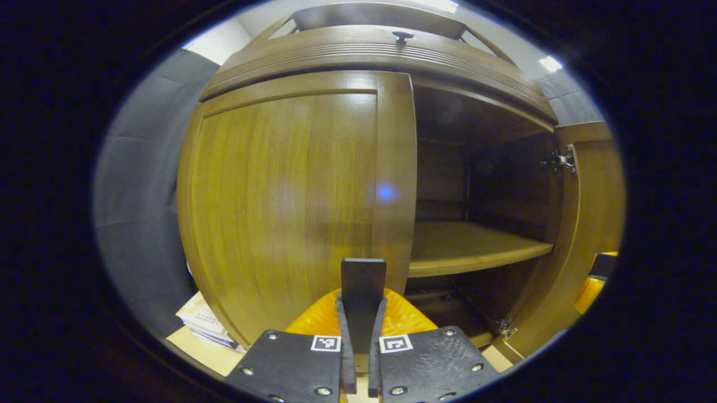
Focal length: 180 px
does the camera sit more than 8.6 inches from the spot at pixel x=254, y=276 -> nope
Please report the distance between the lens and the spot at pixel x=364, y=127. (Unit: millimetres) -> about 121 millimetres
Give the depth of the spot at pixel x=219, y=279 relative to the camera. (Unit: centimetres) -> about 13.8 centimetres
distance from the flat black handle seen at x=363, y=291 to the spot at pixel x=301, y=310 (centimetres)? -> about 7.8 centimetres
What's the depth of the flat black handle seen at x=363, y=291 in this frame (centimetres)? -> about 11.0 centimetres
